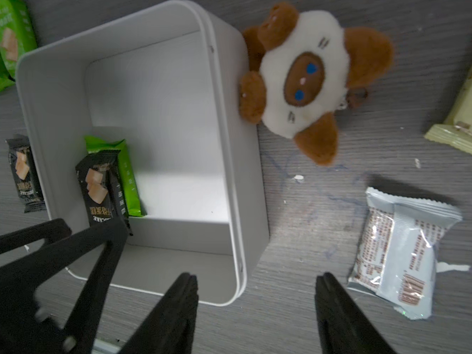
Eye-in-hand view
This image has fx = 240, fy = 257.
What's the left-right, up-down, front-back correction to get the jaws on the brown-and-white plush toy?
right 2.1 cm, then up 6.1 cm, then forward 8.1 cm

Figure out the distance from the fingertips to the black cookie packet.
roughly 19.7 cm

